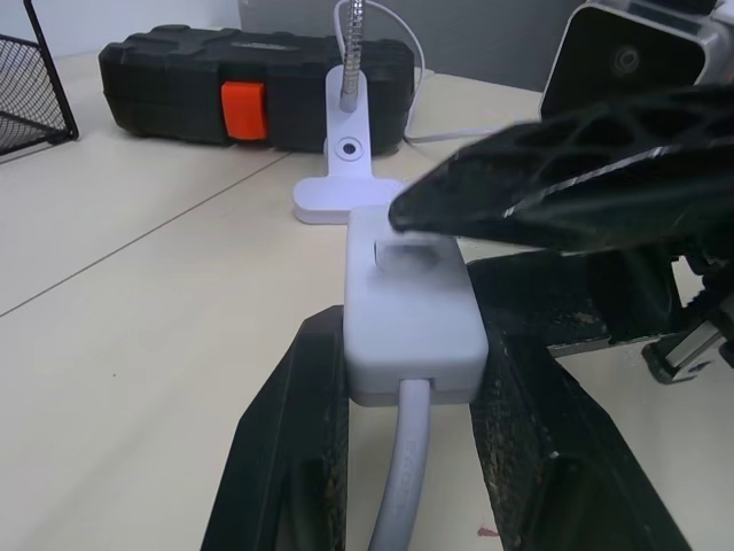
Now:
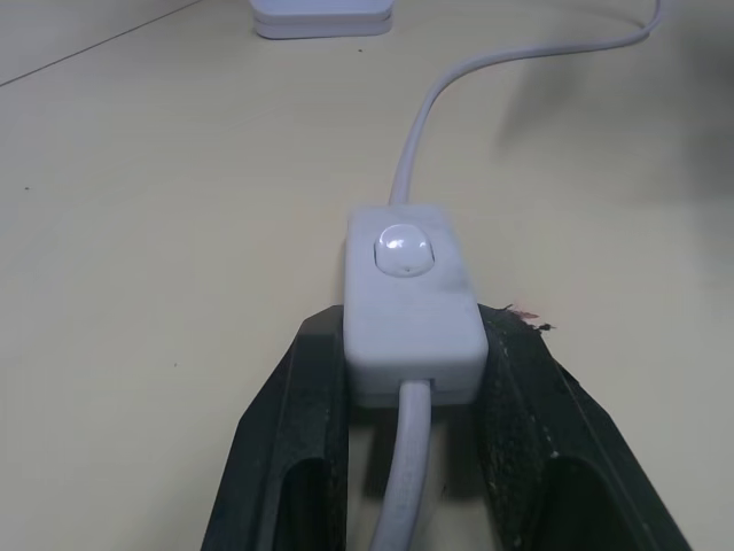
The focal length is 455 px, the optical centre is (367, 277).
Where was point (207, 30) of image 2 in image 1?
[252, 211]
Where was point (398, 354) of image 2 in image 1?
moved
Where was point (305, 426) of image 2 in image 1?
on the gripper
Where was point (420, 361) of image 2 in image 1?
moved
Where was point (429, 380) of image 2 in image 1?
on the gripper
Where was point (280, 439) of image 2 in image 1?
on the gripper
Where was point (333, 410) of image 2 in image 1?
on the gripper
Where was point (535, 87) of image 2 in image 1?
hidden
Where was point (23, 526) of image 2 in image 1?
out of view
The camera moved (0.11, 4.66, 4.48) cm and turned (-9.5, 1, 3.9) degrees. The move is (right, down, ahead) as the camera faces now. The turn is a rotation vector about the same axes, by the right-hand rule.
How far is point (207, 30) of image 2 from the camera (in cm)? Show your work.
In image 1: (252, 211)
Lens distortion: small
Corrected for the turn = (252, 211) rotated by (9.5, -1, -3.9) degrees = (232, 140)
Disparity in y = 140 - 30 = 110 px
Pixels from centre = 140 - 277 = -137 px
Depth = (focal length * move down - pixels from centre * move ahead) / disparity = (455 * 4.66 - (-137) * 4.48) / 110 = (2120.3 - (-613.76)) / 110 = 2734.06 / 110 = 24.9 cm
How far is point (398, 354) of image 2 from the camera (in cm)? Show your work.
In image 1: it moved, so can't triangulate
Estimated depth ≈ 7.4 cm
